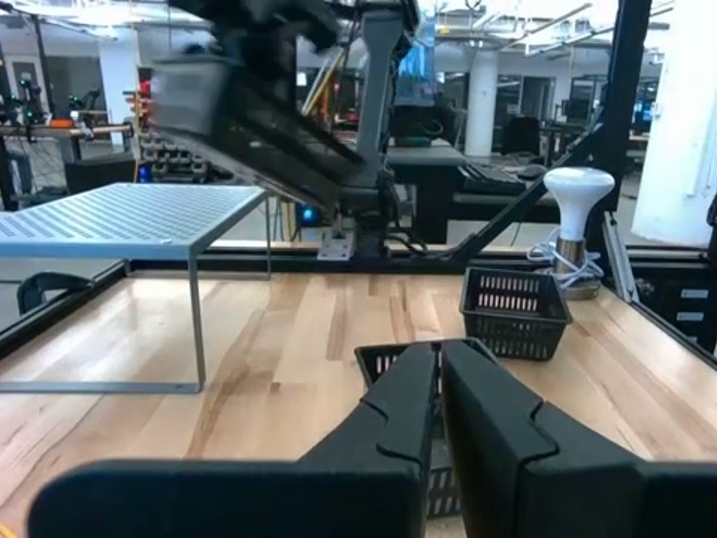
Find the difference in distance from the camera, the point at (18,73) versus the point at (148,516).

Approx. 154.1 in

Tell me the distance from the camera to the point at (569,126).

Approx. 136.3 in

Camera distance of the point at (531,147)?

Approx. 135.4 in

